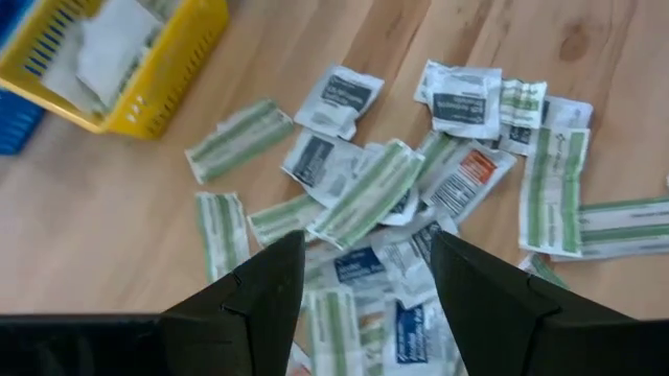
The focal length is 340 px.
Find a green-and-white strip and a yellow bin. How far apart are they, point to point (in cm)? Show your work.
Green-and-white strip: at (220, 207), depth ≈ 25.1 cm
Yellow bin: at (154, 92), depth ≈ 24.2 cm
Offset across the image ≈ 9.5 cm
Depth offset = 25.1 - 24.2 = 0.9 cm
Straight-line distance = sqrt(offset across the image^2 + depth offset^2) = sqrt(9.5^2 + 0.9^2) = 9.5 cm
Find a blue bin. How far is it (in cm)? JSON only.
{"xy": [22, 114], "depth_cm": 27.6}
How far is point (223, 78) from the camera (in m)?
0.277
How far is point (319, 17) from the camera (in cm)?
27.8
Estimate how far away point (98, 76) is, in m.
0.247
